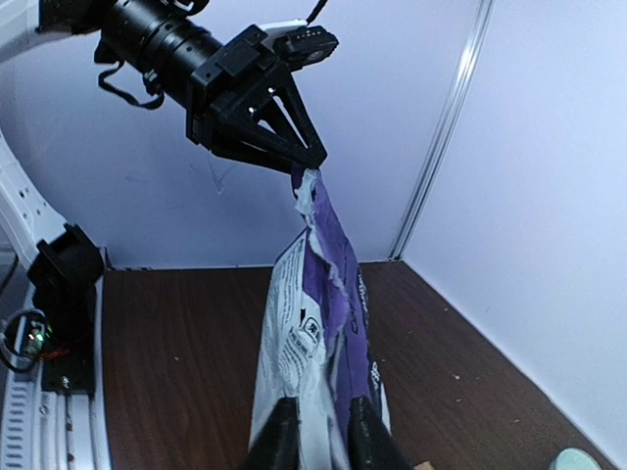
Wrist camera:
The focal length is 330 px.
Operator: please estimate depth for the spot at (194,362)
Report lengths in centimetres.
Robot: It's 39.8 cm away.
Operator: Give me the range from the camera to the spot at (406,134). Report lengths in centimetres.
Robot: Around 73.0 cm.
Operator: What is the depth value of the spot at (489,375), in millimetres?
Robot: About 526 mm.
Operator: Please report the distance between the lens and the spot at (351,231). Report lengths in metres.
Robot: The camera is 0.807 m from the spot at (351,231).
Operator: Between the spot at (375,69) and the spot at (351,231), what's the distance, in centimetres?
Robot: 38.4 cm
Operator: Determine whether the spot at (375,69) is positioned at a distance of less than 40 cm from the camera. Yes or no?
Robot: No
